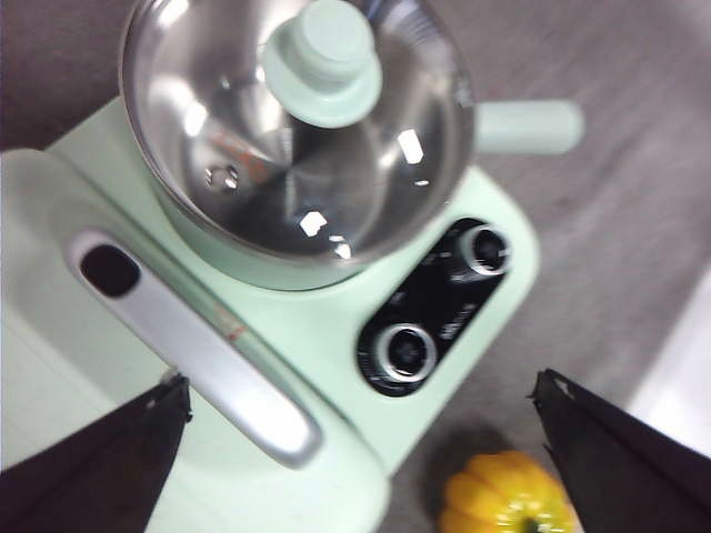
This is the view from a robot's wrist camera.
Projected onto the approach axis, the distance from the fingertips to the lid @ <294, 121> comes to 11.5 cm.
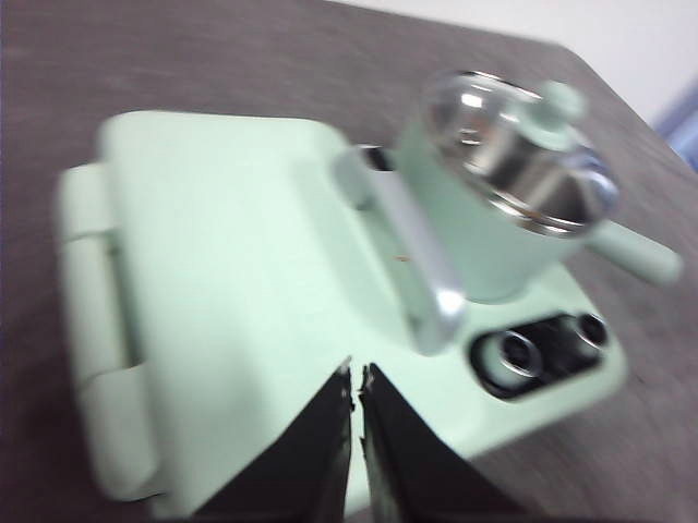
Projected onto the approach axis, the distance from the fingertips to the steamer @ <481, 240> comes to 20.0 cm.
